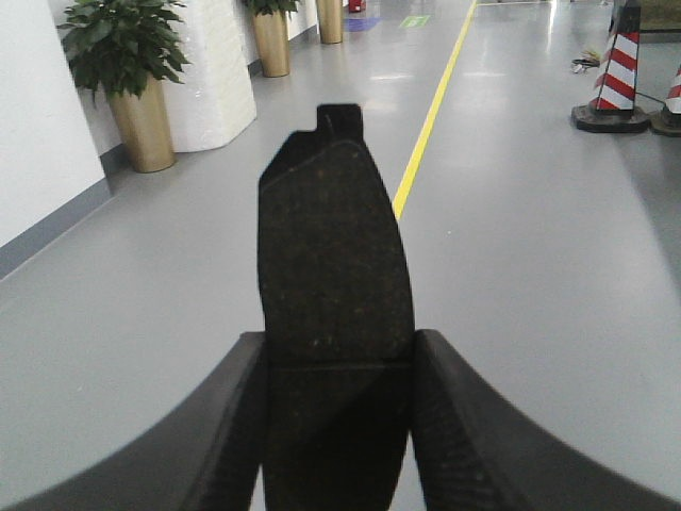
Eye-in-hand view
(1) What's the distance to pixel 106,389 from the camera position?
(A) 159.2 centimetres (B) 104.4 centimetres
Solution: A
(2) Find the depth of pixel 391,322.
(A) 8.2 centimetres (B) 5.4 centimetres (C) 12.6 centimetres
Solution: C
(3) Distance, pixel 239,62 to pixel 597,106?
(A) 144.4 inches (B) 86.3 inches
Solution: B
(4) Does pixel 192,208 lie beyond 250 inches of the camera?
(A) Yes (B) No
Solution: B
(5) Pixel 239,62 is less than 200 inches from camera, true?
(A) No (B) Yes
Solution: B
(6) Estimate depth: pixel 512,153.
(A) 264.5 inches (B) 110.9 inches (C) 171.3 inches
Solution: B
